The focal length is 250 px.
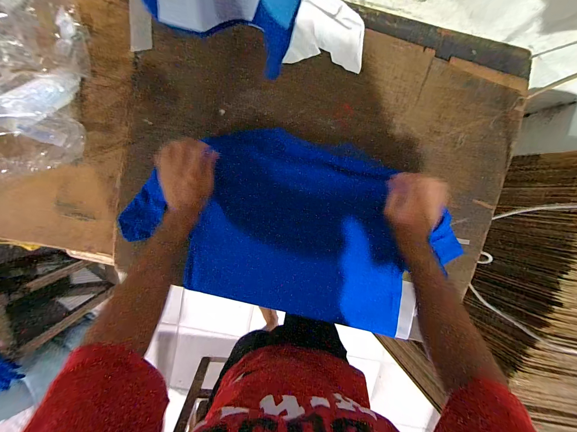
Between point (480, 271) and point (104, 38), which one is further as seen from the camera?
point (480, 271)

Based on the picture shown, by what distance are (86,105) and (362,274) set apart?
2.199ft

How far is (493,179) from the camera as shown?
1.742 ft

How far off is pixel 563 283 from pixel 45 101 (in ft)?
3.702

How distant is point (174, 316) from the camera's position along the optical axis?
133.7 cm

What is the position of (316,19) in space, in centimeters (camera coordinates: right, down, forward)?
(5.1, -36.4, 45.5)

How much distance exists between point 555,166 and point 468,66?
1.031ft

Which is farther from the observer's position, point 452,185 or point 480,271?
point 480,271

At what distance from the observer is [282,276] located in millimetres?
587

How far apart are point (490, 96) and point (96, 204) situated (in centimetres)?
85.5

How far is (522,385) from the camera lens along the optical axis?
58.2 centimetres

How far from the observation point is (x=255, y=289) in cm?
57.8

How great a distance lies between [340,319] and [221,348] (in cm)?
125.7

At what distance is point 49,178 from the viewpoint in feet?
1.616

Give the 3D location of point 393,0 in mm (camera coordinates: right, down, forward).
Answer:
(195, -403, 459)

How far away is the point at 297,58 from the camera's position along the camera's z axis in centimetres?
47.6

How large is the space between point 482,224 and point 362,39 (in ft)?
1.530

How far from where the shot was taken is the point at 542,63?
1.738 ft

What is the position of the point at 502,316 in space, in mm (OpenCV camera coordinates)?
(536, 251, 616)

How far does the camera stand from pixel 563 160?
0.548 meters

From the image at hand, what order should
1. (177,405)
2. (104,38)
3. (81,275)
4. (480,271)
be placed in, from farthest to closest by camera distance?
1. (177,405)
2. (81,275)
3. (480,271)
4. (104,38)

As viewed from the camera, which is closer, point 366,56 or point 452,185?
point 366,56

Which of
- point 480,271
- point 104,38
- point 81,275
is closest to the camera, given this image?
point 104,38
